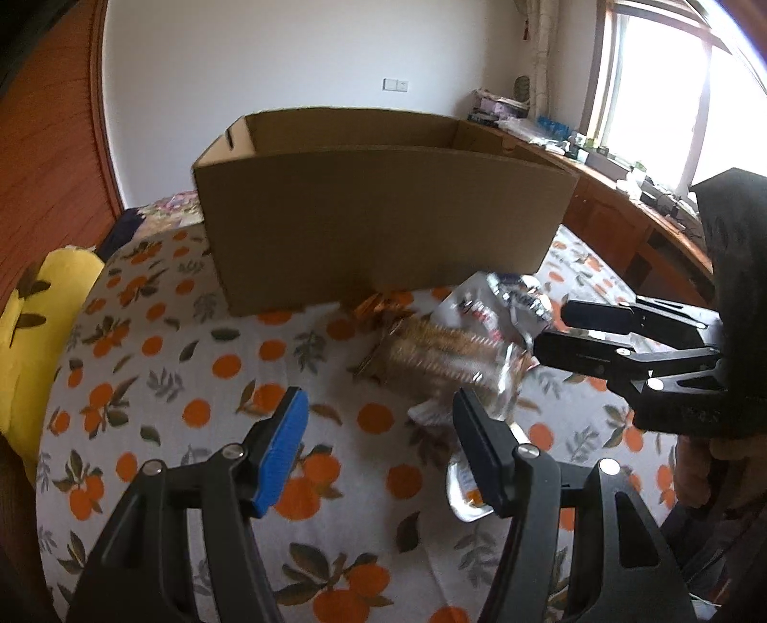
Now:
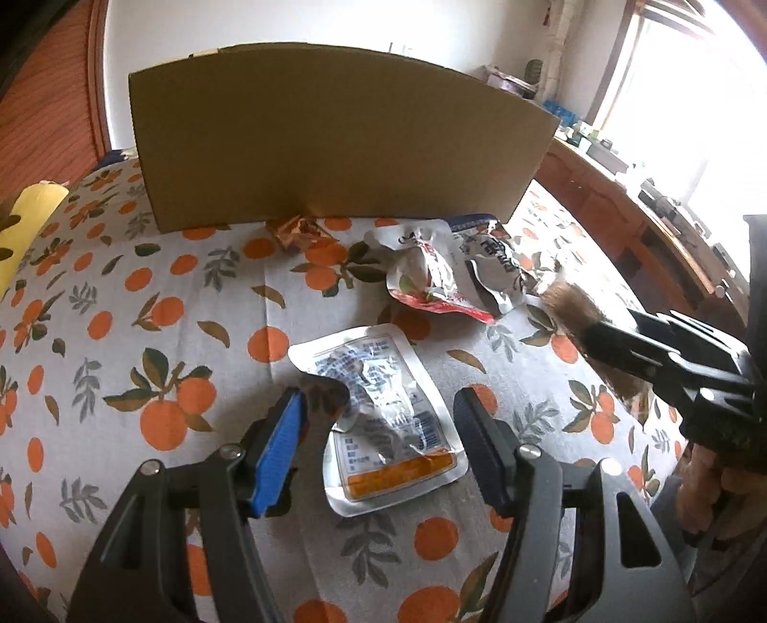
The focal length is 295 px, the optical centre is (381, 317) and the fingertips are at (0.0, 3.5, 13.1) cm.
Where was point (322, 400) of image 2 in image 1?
[429, 457]
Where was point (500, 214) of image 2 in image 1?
[531, 267]
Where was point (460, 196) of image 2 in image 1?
[498, 258]
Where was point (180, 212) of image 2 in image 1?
[256, 298]
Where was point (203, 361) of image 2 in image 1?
[320, 439]
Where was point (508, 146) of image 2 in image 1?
[537, 209]
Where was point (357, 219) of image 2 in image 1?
[417, 292]
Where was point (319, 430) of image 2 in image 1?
[431, 479]
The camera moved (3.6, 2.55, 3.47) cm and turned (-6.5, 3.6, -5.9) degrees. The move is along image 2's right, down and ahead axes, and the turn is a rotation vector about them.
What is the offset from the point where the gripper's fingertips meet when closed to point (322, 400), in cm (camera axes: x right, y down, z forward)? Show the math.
Match in image 1: (429, 457)
Lens distortion: too large to triangulate
Depth ≈ 12.7 cm
Right of the camera ≈ -2.7 cm
Down from the camera ≈ 3.7 cm
Offset = (right, down, depth) - fingertips = (-2.7, 3.7, 12.7) - (0.0, 3.5, 13.1) = (-2.7, 0.2, -0.4) cm
Between the fingers? maybe
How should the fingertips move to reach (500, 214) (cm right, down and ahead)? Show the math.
Match in image 1: (531, 267)
Lens distortion: too large to triangulate
Depth ≈ 24.5 cm
Right of the camera ≈ 10.9 cm
Down from the camera ≈ -9.6 cm
Offset = (right, down, depth) - fingertips = (10.9, -9.6, 24.5) - (0.0, 3.5, 13.1) = (10.9, -13.1, 11.4) cm
Between the fingers? no
